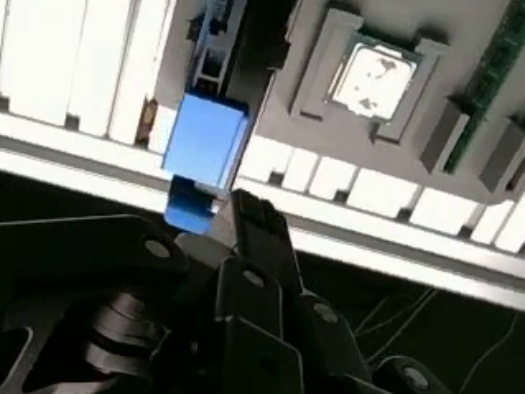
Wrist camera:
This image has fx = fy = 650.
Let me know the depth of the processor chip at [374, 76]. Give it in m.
Depth: 0.324 m.
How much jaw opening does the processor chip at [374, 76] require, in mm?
Around 34 mm across.
